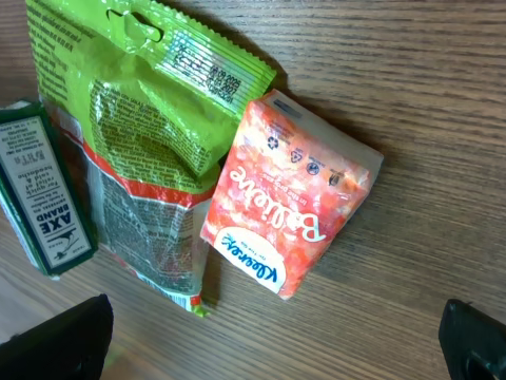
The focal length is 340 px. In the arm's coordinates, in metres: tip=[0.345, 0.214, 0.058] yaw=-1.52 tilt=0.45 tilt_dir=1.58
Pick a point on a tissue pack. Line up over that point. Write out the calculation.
Tissue pack: at (285, 195)
Going straight down, the gripper lands at: (326, 239)
Offset right in the image ≈ -0.017 m
Offset up in the image ≈ 0.015 m
Image right, in the arm's axes = (cos(yaw), sin(yaw)) = (cos(-1.52), sin(-1.52)) = (0.051, -0.999)
Image up, in the arm's axes = (-sin(yaw), cos(yaw)) = (0.999, 0.051)
Move = offset right × image right + offset up × image up = -0.017 × (0.051, -0.999) + 0.015 × (0.999, 0.051) = (0.014, 0.018) m
Goal = tip + move = (0.345, 0.214) + (0.014, 0.018) = (0.359, 0.232) m
Length of the move = √(0.014² + 0.018²) = 0.023 m
Lined up before the move (within 0.02 m)? 0.023 ≥ 0.02, so no
